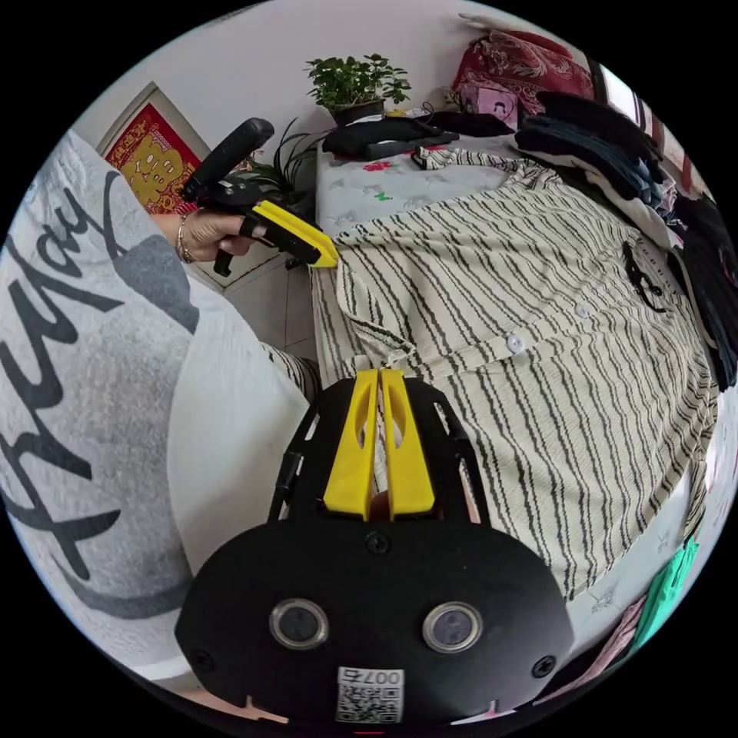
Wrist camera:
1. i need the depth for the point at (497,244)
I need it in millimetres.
About 211mm.
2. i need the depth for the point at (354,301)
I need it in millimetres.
About 225mm.
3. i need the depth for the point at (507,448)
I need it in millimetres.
About 146mm.
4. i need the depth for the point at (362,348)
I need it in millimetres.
About 208mm.
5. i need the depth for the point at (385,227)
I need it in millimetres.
About 265mm.
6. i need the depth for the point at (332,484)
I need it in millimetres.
About 64mm.
